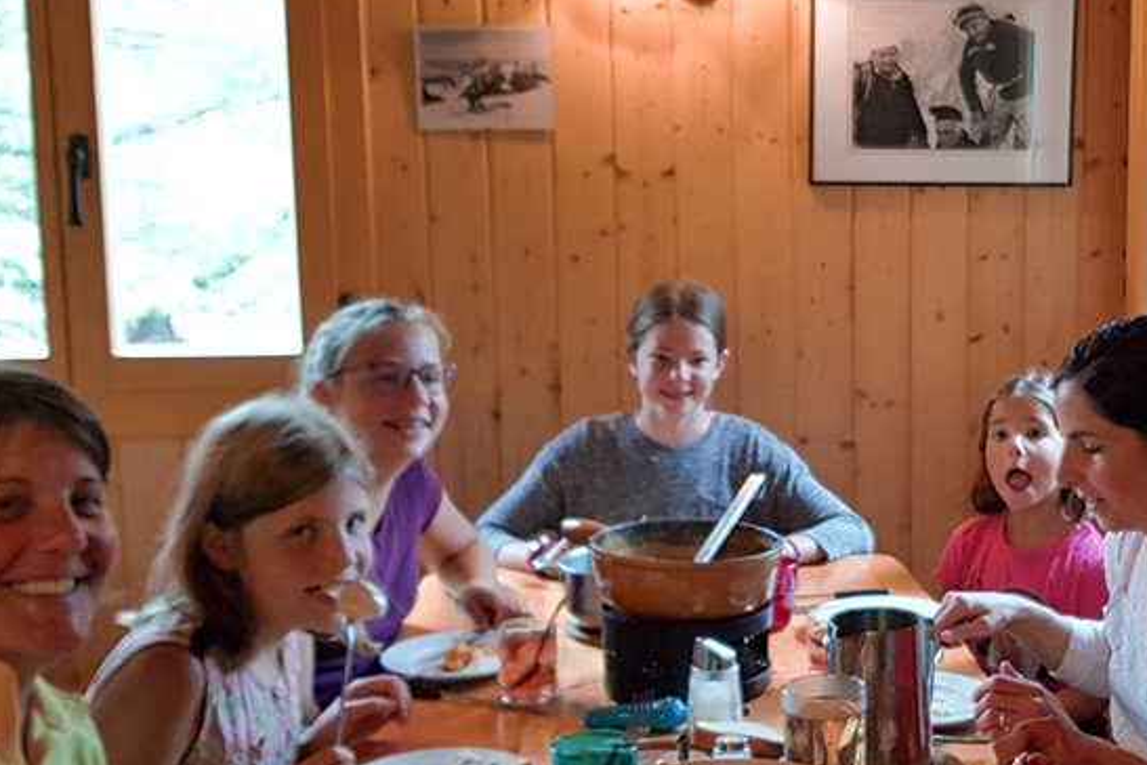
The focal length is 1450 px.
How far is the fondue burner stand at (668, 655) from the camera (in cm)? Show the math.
Edge pixels: (603, 654), (769, 652)
Physical size ≈ 21.3 cm
Size in the image = √((769 − 603)² + (654 − 652)²) = 166 px
Distance = focal length × physical size ÷ size in the image = 1450 × 21.3 ÷ 166 = 186.1 cm
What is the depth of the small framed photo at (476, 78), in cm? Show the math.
Edge pixels: (415, 78), (552, 78)
Physical size ≈ 34.6 cm
Size in the image = 552 − 415 = 137 px
Distance = focal length × physical size ÷ size in the image = 1450 × 34.6 ÷ 137 = 366.2 cm
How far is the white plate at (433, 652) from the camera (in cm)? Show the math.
Edge pixels: (380, 660), (498, 653)
Physical size ≈ 17.7 cm
Size in the image = √((498 − 380)² + (660 − 653)²) = 118 px
Distance = focal length × physical size ÷ size in the image = 1450 × 17.7 ÷ 118 = 217.5 cm
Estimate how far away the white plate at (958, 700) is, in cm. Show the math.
Edge pixels: (950, 671), (950, 731)
Physical size ≈ 7.8 cm
Size in the image = 731 − 671 = 60 px
Distance = focal length × physical size ÷ size in the image = 1450 × 7.8 ÷ 60 = 188.5 cm
